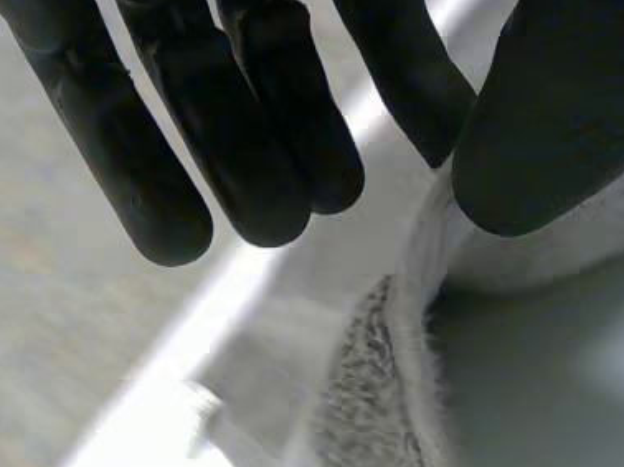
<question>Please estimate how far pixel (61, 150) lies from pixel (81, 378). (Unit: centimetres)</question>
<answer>Around 22.1 centimeters</answer>
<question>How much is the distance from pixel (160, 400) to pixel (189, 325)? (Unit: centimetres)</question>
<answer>Around 9.1 centimeters</answer>
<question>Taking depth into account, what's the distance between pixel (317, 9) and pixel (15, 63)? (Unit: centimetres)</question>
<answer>Around 30.1 centimeters</answer>
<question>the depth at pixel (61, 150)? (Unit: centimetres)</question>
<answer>Around 61.9 centimeters</answer>
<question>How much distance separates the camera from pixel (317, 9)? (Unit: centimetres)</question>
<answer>Around 69.4 centimeters</answer>
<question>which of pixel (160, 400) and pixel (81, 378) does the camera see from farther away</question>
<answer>Pixel (81, 378)</answer>
